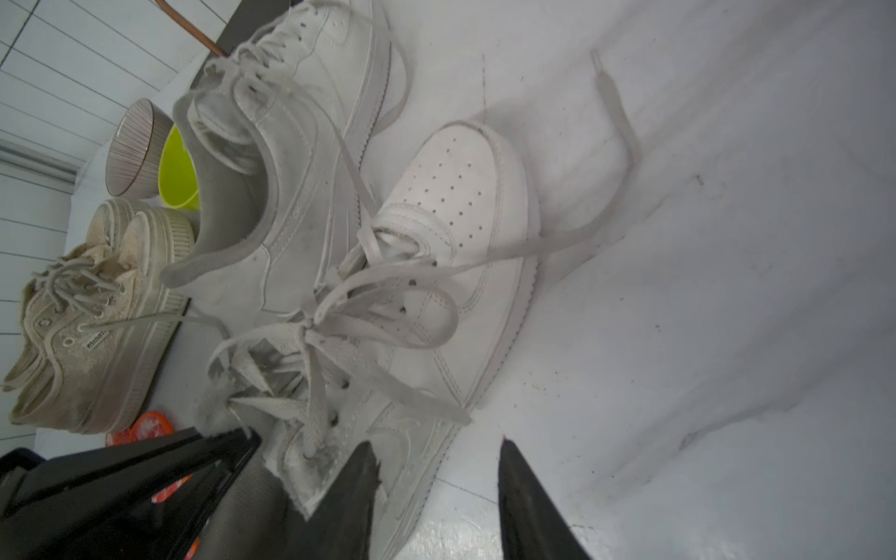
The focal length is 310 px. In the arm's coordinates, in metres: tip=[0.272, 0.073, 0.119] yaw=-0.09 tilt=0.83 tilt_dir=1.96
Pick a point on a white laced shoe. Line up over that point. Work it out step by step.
White laced shoe: at (371, 333)
Spot straight below the gripper: (517, 413)
Offset right in the image ≈ -0.052 m
Offset up in the image ≈ 0.040 m
Image right, in the arm's axes = (cos(yaw), sin(yaw)) = (cos(-0.09), sin(-0.09)) = (0.996, -0.090)
Image up, in the arm's axes = (-sin(yaw), cos(yaw)) = (0.090, 0.996)
Move = offset right * image right + offset up * image up = -0.052 * (0.996, -0.090) + 0.040 * (0.090, 0.996) = (-0.048, 0.045) m
Target = tip + move = (0.272, 0.073) + (-0.048, 0.045) = (0.224, 0.118) m
Distance to move = sqrt((-0.048)^2 + 0.045^2) = 0.066 m
Lined up to begin with (within 0.02 m)? 0.066 >= 0.02, so no
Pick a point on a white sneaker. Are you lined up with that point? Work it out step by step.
White sneaker: at (278, 127)
Spot straight below the gripper: (517, 413)
Offset right in the image ≈ -0.113 m
Offset up in the image ≈ 0.155 m
Image right, in the arm's axes = (cos(yaw), sin(yaw)) = (cos(-0.09), sin(-0.09)) = (0.996, -0.090)
Image up, in the arm's axes = (-sin(yaw), cos(yaw)) = (0.090, 0.996)
Move = offset right * image right + offset up * image up = -0.113 * (0.996, -0.090) + 0.155 * (0.090, 0.996) = (-0.099, 0.165) m
Target = tip + move = (0.272, 0.073) + (-0.099, 0.165) = (0.173, 0.238) m
Distance to move = sqrt((-0.099)^2 + 0.165^2) = 0.192 m
Lined up (within 0.02 m)? 0.192 >= 0.02, so no
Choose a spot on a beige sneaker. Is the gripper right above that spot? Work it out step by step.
Beige sneaker: at (85, 391)
Spot straight below the gripper: (517, 413)
Offset right in the image ≈ -0.438 m
Offset up in the image ≈ -0.002 m
Image right, in the arm's axes = (cos(yaw), sin(yaw)) = (cos(-0.09), sin(-0.09)) = (0.996, -0.090)
Image up, in the arm's axes = (-sin(yaw), cos(yaw)) = (0.090, 0.996)
Move = offset right * image right + offset up * image up = -0.438 * (0.996, -0.090) + (-0.002) * (0.090, 0.996) = (-0.436, 0.037) m
Target = tip + move = (0.272, 0.073) + (-0.436, 0.037) = (-0.164, 0.110) m
Distance to move = sqrt((-0.436)^2 + 0.037^2) = 0.438 m
Lined up (within 0.02 m)? 0.438 >= 0.02, so no
